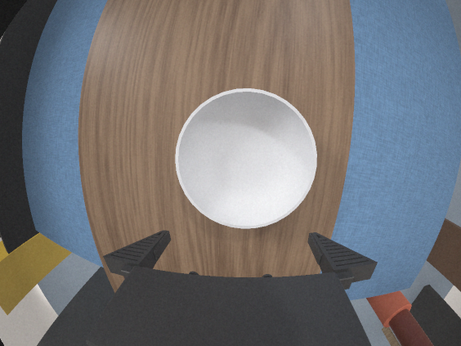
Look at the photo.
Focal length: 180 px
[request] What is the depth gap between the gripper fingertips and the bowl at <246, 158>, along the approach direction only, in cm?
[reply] 7.8 centimetres.
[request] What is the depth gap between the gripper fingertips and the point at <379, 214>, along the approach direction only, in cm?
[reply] 8.3 centimetres.
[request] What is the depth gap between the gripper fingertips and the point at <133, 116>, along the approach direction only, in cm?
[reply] 8.2 centimetres.
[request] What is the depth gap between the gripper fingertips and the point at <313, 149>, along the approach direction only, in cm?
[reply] 5.1 centimetres.
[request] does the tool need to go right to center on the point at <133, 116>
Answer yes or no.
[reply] No.
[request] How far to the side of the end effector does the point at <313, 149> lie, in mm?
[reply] Right by 65 millimetres.
